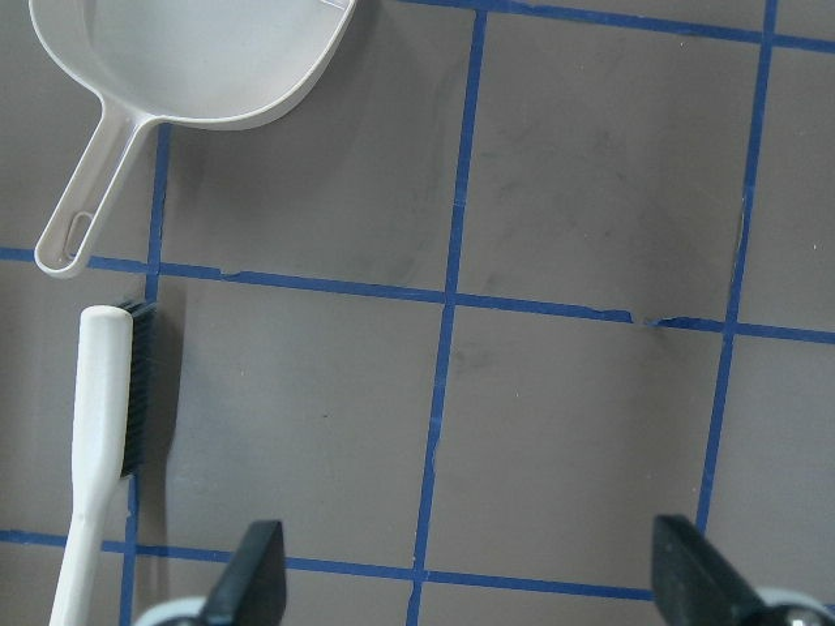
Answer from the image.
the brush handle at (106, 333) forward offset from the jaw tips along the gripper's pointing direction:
11.2 inches.
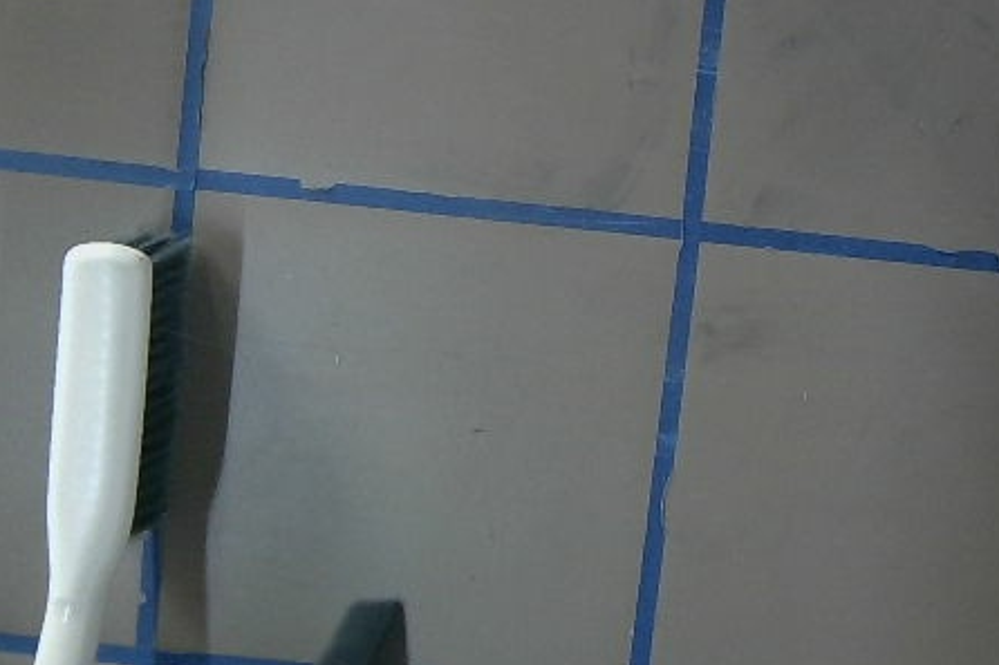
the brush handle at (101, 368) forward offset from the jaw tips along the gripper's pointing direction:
11.3 inches.
